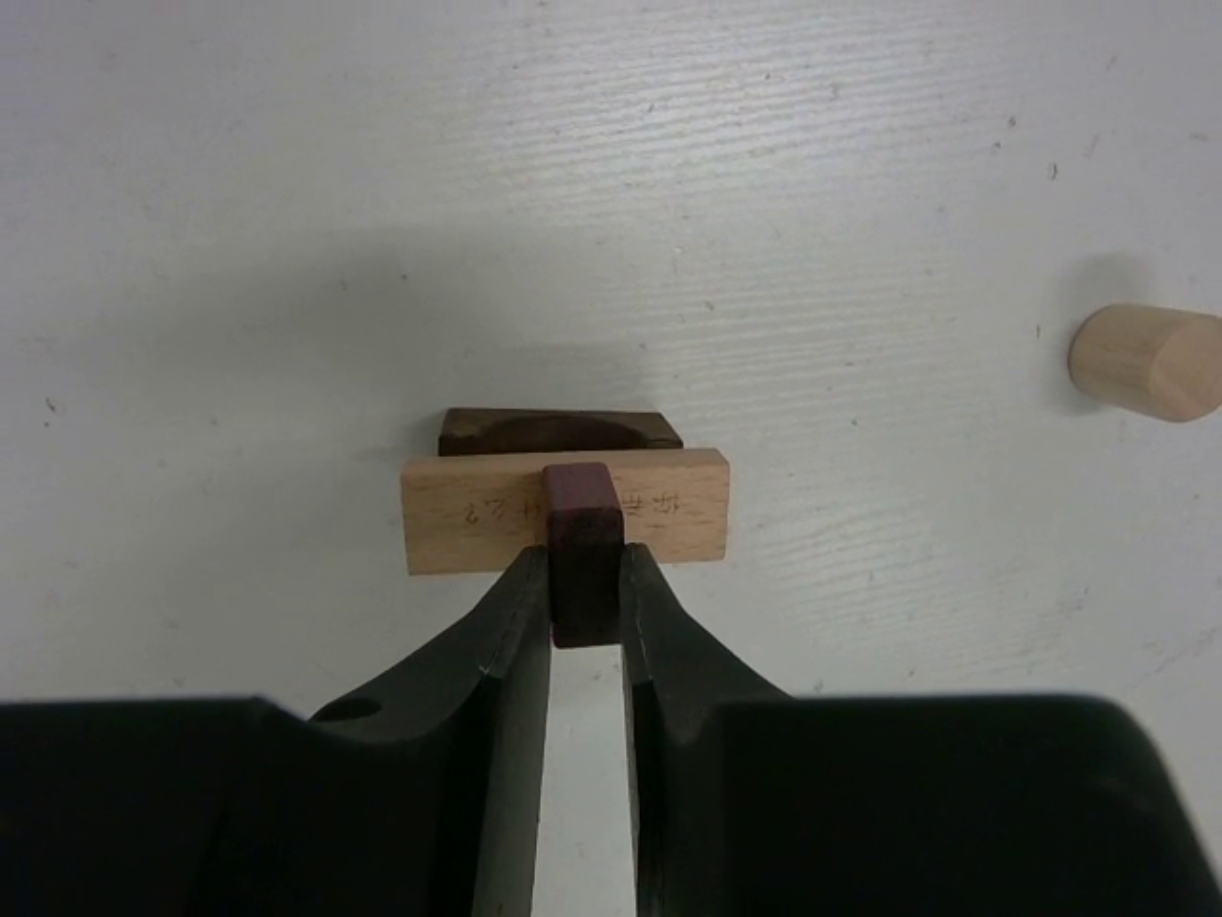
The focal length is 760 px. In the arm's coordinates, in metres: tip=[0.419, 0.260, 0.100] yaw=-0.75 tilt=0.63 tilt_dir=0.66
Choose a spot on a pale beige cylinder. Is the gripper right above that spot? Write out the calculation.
Pale beige cylinder: pixel (1138, 358)
Spot straight below the gripper: (588, 561)
Offset right in the picture ≈ 0.153 m
Offset up in the picture ≈ 0.031 m
Picture right, in the arm's axes = (cos(yaw), sin(yaw)) = (cos(-0.75), sin(-0.75)) = (0.732, -0.682)
Picture up, in the arm's axes = (-sin(yaw), cos(yaw)) = (0.682, 0.732)
Move = offset right × picture right + offset up × picture up = 0.153 × (0.732, -0.682) + 0.031 × (0.682, 0.732) = (0.133, -0.082) m
Goal = tip + move = (0.419, 0.260) + (0.133, -0.082) = (0.552, 0.178) m
Distance to move = √(0.133² + (-0.082)²) = 0.156 m
Lined up (within 0.02 m)? 0.156 ≥ 0.02, so no
